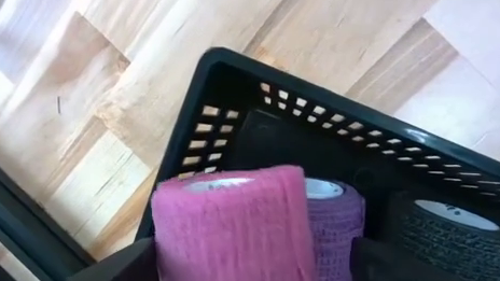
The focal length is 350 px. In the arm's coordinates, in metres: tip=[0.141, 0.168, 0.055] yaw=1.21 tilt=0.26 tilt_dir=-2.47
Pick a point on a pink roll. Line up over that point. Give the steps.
Pink roll: pixel (237, 263)
Where the gripper would land: (256, 250)
Gap right in the picture ~ -0.002 m
Gap up in the picture ~ 0.003 m
Picture right, in the arm's axes = (cos(yaw), sin(yaw)) = (cos(1.21), sin(1.21)) = (0.353, 0.936)
Picture up, in the arm's axes = (-sin(yaw), cos(yaw)) = (-0.936, 0.353)
Move = gap right * picture right + gap up * picture up = -0.002 * (0.353, 0.936) + 0.003 * (-0.936, 0.353) = (-0.004, -0.001) m
Goal = tip + move = (0.141, 0.168) + (-0.004, -0.001) = (0.137, 0.167) m
Distance to move = sqrt((-0.004)**2 + (-0.001)**2) = 0.004 m
Lined up to begin with (within 0.02 m)? 0.004 < 0.02, so yes
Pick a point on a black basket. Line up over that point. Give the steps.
Black basket: pixel (232, 122)
Where the gripper would land: (256, 250)
Gap right in the picture ~ -0.020 m
Gap up in the picture ~ 0.038 m
Picture right, in the arm's axes = (cos(yaw), sin(yaw)) = (cos(1.21), sin(1.21)) = (0.353, 0.936)
Picture up, in the arm's axes = (-sin(yaw), cos(yaw)) = (-0.936, 0.353)
Move = gap right * picture right + gap up * picture up = -0.020 * (0.353, 0.936) + 0.038 * (-0.936, 0.353) = (-0.043, -0.005) m
Goal = tip + move = (0.141, 0.168) + (-0.043, -0.005) = (0.098, 0.163) m
Distance to move = sqrt((-0.043)**2 + (-0.005)**2) = 0.043 m
Lined up to begin with (within 0.02 m)? 0.043 >= 0.02, so no
